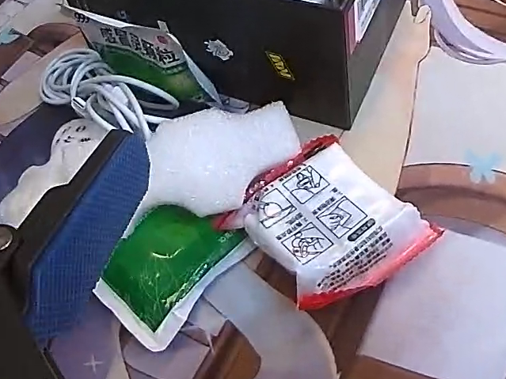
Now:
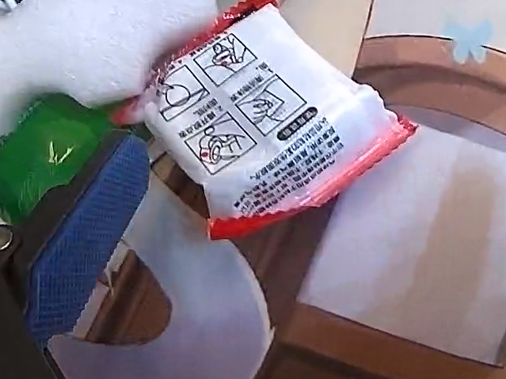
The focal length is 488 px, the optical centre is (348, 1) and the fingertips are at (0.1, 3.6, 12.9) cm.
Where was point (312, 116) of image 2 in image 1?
[372, 225]
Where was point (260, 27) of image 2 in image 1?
[329, 160]
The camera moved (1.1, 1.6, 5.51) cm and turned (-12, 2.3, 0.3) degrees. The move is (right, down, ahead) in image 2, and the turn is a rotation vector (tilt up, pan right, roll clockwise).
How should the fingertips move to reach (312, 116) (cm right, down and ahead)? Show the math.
Match in image 1: (372, 225)
Lens distortion: too large to triangulate
Depth by eye ≈ 11.8 cm
Right of the camera = (x − centre x) × depth / focal length = (312 − 348) × 11.8 / 488 = -0.9 cm
Down from the camera = (y − centre y) × depth / focal length = (116 − 1) × 11.8 / 488 = 2.8 cm
From the fingertips = (right, down, depth) − fingertips = (-0.9, 2.8, 11.8) − (0.1, 3.6, 12.9) = (-1.0, -0.8, -1.1) cm
Would the fingertips close on that exact spot? maybe
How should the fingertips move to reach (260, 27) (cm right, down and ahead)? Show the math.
Match in image 1: (329, 160)
Lens distortion: small
Without the rotation = (329, 160) rotated by (12, -2.3, -0.3) degrees = (311, 53)
Parallax in x = 311 − 260 = 51 px
Pixels from centre = 311 − 348 = -37 px
Depth = (focal length × move right − pixels from centre × move ahead) / parallax = (488 × 1.1 − (-37) × 5.51) / 51 = (536.8 − (-203.87)) / 51 = 740.67 / 51 = 14.5 cm
Right of the camera = (x − centre x) × depth / focal length = (260 − 348) × 14.5 / 488 = -2.6 cm
Down from the camera = (y − centre y) × depth / focal length = (27 − 1) × 14.5 / 488 = 0.8 cm
From the fingertips = (right, down, depth) − fingertips = (-2.6, 0.8, 14.5) − (0.1, 3.6, 12.9) = (-2.7, -2.8, 1.6) cm
Would the fingertips close on that exact spot? no
